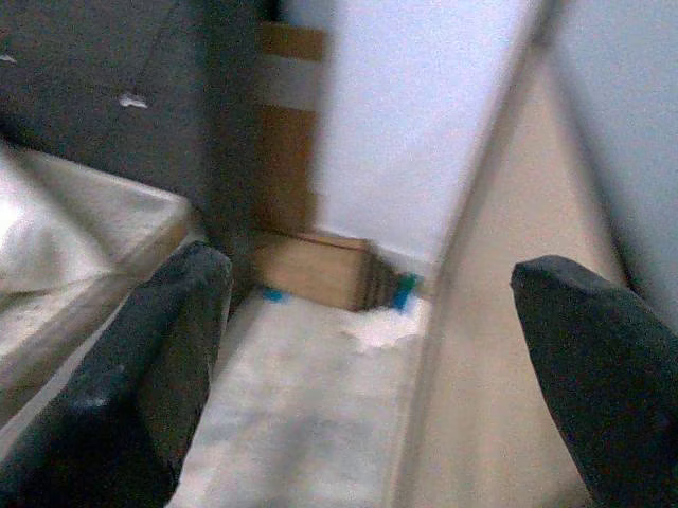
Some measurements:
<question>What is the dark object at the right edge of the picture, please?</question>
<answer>A gripper finger</answer>
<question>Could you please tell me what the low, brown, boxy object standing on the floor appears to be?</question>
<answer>A cardboard box</answer>
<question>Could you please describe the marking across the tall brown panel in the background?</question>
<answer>A pale horizontal band</answer>
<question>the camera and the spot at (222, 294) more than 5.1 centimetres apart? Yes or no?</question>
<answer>yes</answer>
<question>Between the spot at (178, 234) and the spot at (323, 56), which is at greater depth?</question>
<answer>the spot at (323, 56)</answer>
